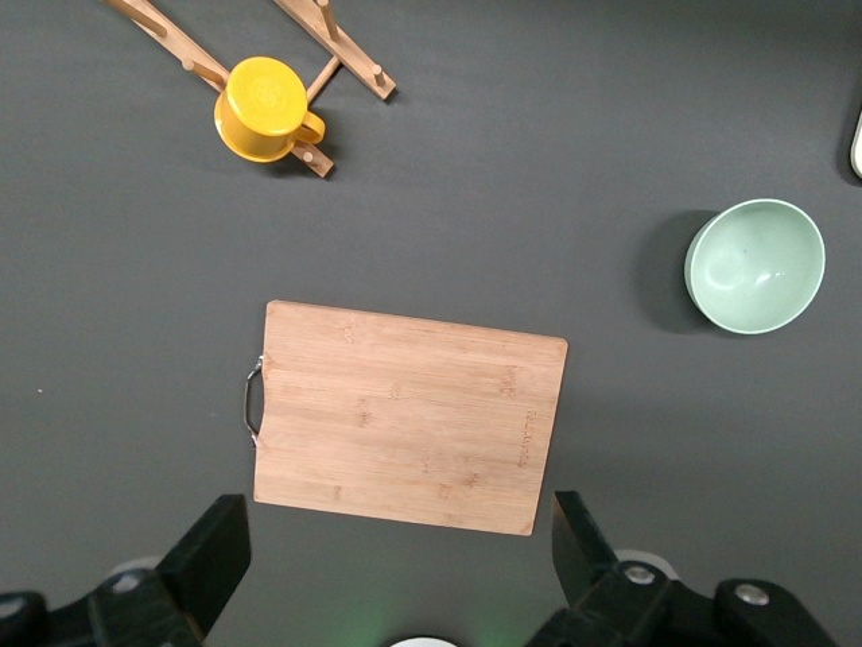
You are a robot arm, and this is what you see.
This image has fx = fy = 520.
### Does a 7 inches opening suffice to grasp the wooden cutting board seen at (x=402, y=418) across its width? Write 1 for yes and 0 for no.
0

